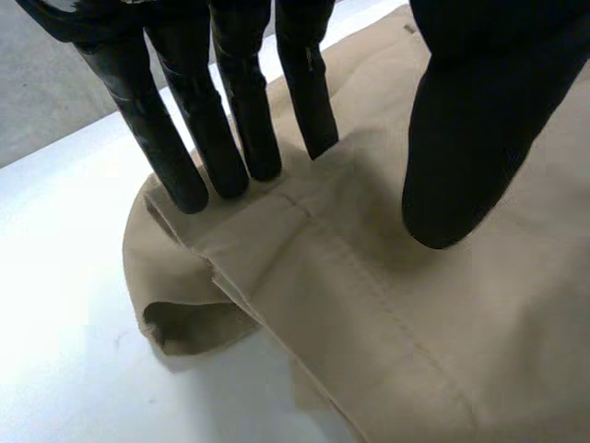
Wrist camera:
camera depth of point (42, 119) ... 57 centimetres
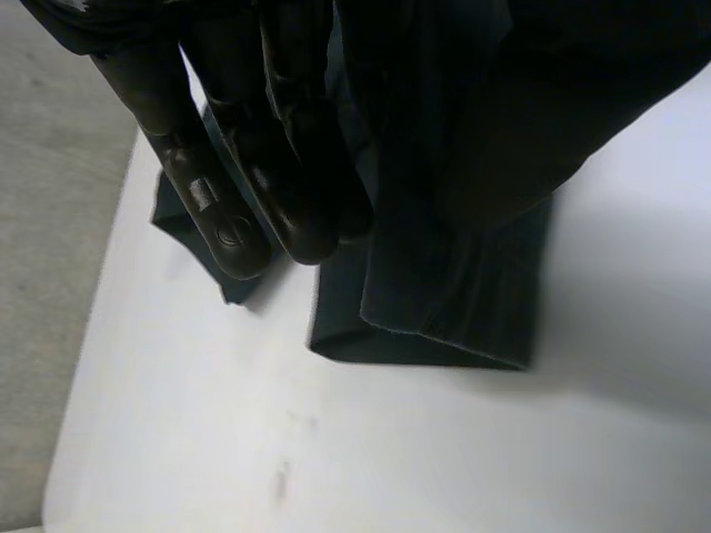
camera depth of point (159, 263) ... 55 centimetres
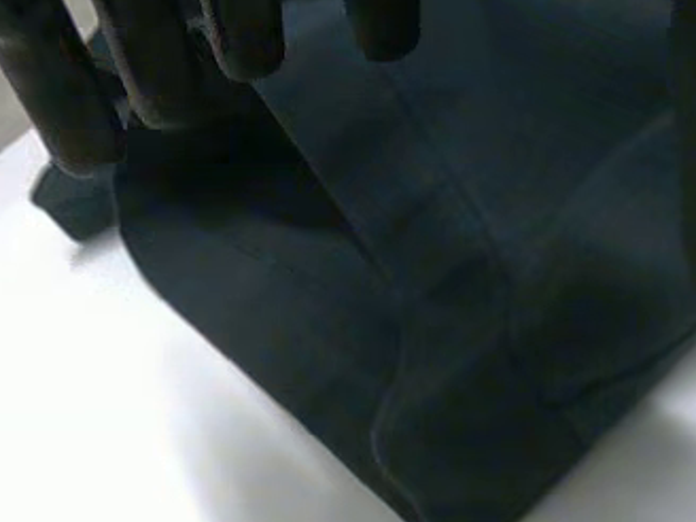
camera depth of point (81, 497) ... 24 centimetres
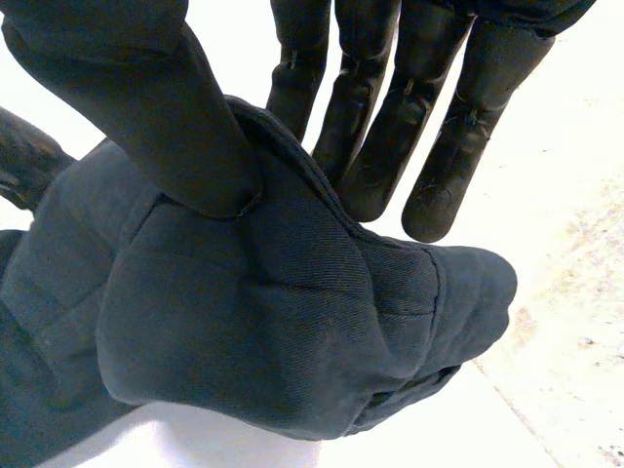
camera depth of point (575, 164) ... 56 centimetres
